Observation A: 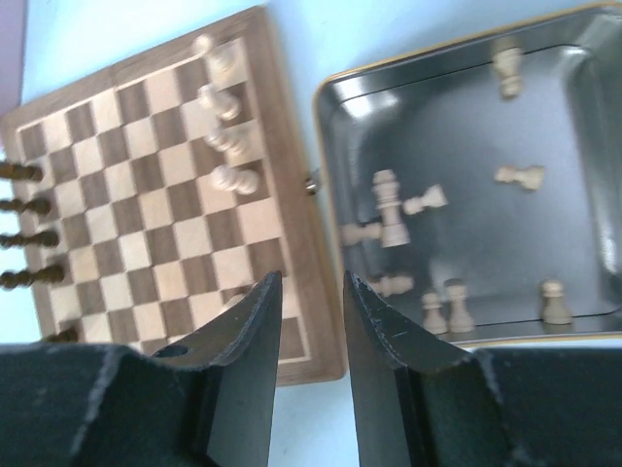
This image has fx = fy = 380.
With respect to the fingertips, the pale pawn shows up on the right side of the frame.
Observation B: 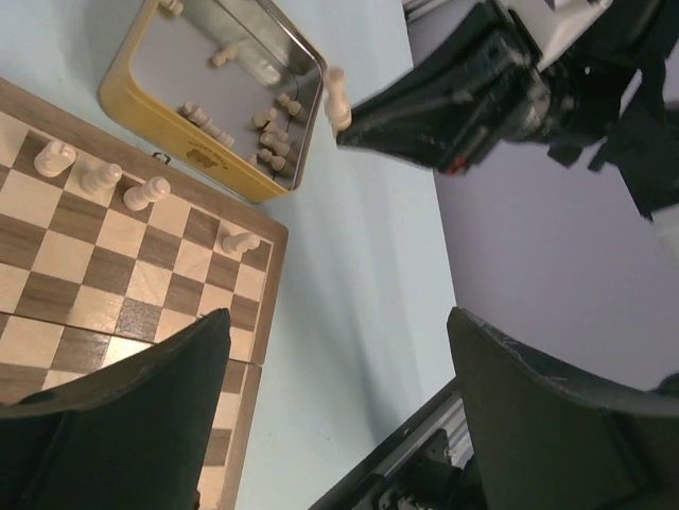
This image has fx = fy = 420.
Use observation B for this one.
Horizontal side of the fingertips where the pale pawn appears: left
